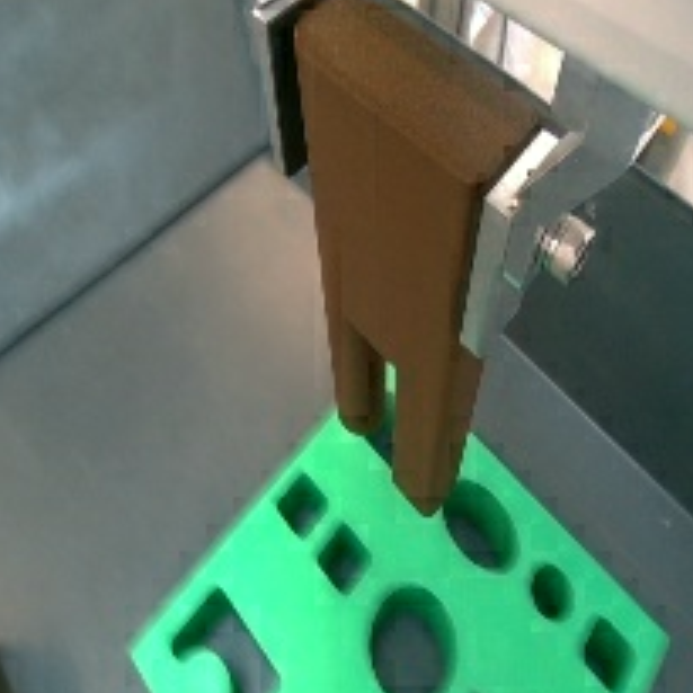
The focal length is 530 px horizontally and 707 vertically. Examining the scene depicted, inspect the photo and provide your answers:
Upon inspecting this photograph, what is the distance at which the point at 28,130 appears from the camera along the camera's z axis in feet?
1.467

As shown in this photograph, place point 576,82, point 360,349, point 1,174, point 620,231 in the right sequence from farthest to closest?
point 1,174 > point 620,231 > point 360,349 > point 576,82

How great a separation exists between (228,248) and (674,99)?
0.474m

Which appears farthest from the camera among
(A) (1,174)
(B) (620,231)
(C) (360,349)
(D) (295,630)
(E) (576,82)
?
(A) (1,174)

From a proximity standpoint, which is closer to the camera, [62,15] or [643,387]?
[643,387]

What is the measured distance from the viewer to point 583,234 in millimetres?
104

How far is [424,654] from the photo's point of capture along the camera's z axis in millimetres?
350

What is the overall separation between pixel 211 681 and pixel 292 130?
0.254 meters

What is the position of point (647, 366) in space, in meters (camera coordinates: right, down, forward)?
(0.218, 0.011, 0.375)

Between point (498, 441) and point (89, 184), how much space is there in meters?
0.400

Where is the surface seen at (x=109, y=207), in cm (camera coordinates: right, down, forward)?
(-22.2, -9.8, 49.6)

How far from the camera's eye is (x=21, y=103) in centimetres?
43.9

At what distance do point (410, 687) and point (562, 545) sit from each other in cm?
12.0

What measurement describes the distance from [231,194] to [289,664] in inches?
14.05

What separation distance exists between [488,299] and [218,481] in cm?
33.3

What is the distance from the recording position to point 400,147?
11.4 centimetres

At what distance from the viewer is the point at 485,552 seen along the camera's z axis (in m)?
0.378

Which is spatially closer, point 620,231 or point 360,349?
point 360,349

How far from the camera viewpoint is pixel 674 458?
388mm

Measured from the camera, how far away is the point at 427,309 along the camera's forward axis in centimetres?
13.7

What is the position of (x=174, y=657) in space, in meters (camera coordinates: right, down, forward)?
(-0.101, 0.137, 0.311)

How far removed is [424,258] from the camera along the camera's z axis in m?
0.127

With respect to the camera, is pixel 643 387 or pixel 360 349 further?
pixel 643 387
